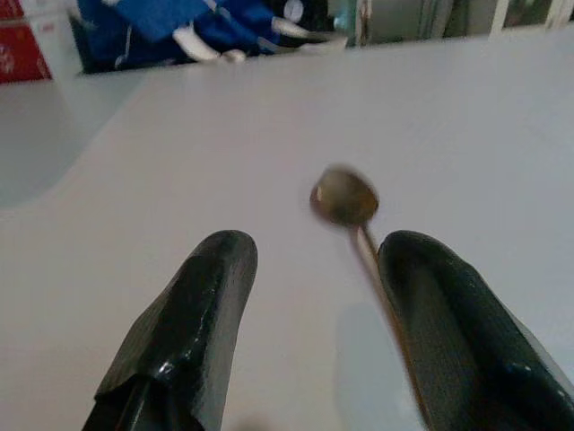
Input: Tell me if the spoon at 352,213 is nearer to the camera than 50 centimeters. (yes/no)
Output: yes
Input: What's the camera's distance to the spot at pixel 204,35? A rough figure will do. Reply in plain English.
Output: The spot at pixel 204,35 is at a depth of 71 centimeters.
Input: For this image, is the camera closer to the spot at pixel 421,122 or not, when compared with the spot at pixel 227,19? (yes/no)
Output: yes
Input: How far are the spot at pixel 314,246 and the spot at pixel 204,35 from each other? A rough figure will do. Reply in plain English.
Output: The distance separating the spot at pixel 314,246 and the spot at pixel 204,35 is roughly 66 centimeters.
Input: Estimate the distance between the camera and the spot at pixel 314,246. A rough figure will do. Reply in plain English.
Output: Looking through the camera, the spot at pixel 314,246 is about 20 centimeters away.
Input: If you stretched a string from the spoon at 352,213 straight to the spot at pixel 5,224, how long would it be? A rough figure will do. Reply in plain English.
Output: The distance of the spoon at 352,213 from the spot at pixel 5,224 is about 23 centimeters.
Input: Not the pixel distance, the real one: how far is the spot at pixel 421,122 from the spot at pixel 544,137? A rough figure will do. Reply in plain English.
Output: The direct distance between the spot at pixel 421,122 and the spot at pixel 544,137 works out to 10 centimeters.
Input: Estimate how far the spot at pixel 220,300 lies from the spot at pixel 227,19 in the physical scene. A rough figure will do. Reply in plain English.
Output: Taking depth into account, the spot at pixel 227,19 and the spot at pixel 220,300 are 78 centimeters apart.
